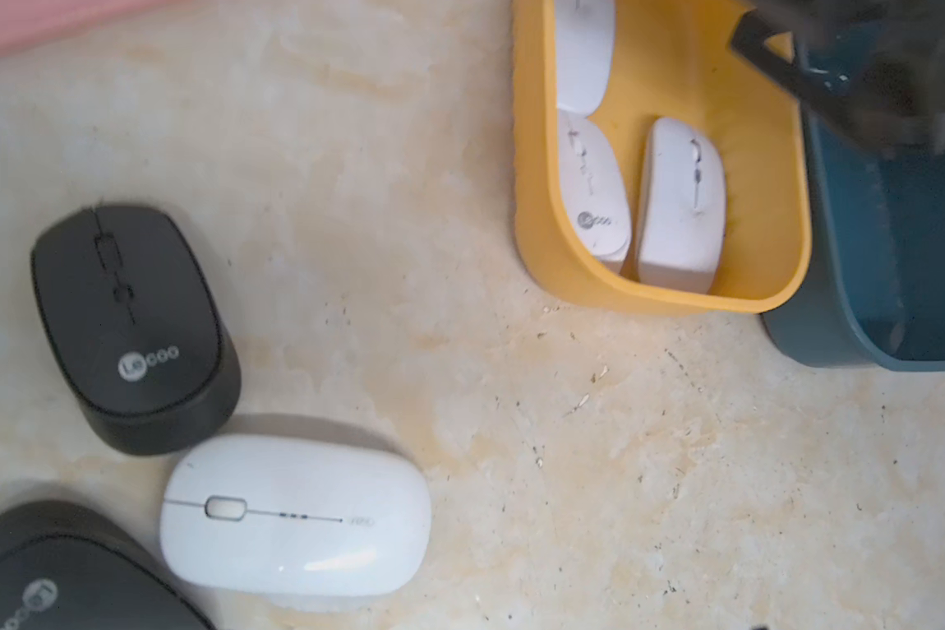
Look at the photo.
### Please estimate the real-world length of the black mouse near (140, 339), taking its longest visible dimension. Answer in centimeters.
9.4 cm

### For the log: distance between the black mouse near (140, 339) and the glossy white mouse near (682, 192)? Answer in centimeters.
27.7 cm

